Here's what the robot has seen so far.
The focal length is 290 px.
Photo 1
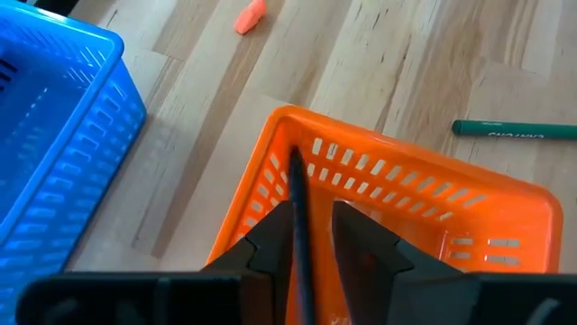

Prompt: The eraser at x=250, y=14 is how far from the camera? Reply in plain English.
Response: About 19.5 centimetres from the camera.

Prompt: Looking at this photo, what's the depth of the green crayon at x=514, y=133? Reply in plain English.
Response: Roughly 16.7 centimetres.

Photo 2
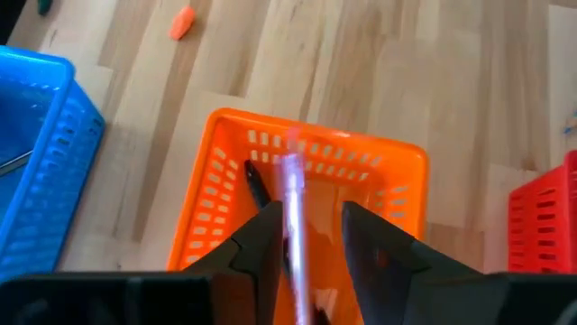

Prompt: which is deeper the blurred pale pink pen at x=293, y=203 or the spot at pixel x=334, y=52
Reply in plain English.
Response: The spot at pixel x=334, y=52 is the more distant one.

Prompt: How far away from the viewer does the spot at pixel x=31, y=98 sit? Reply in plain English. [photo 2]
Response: Around 19.4 centimetres.

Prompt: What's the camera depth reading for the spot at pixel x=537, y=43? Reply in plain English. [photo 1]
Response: Roughly 18.7 centimetres from the viewpoint.

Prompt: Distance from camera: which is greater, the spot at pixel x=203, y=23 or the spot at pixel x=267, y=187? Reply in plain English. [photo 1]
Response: I'd go with the spot at pixel x=203, y=23.

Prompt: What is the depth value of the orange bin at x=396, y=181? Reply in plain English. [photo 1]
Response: Depth: 13.2 centimetres.

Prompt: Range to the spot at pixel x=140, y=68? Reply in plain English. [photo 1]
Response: Maybe 19.3 centimetres.

